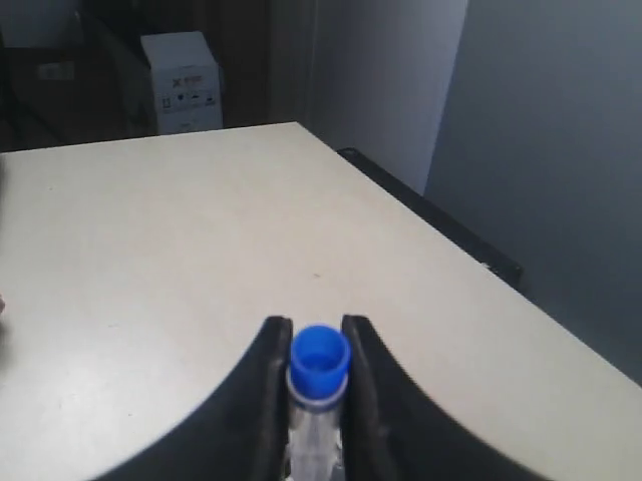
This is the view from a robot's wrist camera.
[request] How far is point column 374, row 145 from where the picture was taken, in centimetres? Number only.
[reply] 122
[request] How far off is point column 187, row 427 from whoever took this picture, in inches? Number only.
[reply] 3
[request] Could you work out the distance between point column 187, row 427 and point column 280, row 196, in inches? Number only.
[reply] 24
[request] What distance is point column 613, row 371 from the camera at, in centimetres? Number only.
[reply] 46
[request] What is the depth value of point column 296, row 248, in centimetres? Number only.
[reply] 58
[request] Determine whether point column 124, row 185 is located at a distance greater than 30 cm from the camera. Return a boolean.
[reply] true
